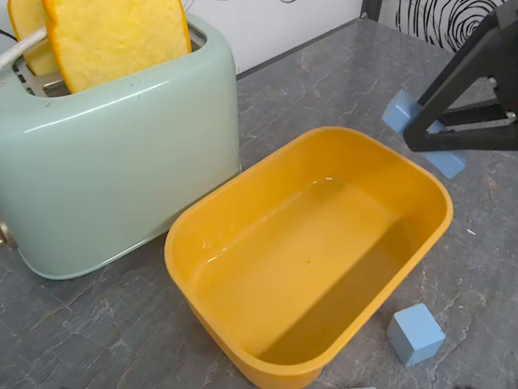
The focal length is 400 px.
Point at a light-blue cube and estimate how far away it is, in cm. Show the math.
Position in the image: (416, 336)
Edges: (392, 345), (436, 323)
Apparent size = sqrt((436 - 392)^2 + (345 - 323)^2) = 49 px
Actual size: about 3.9 cm
Distance from the camera = focal length * actual size / apparent size = 400 * 3.9 / 49 = 31.8 cm
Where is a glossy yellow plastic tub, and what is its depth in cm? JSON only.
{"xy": [291, 252], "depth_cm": 38.9}
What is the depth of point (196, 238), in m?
0.357
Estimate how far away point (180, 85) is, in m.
0.322
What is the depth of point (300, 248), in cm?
39.3
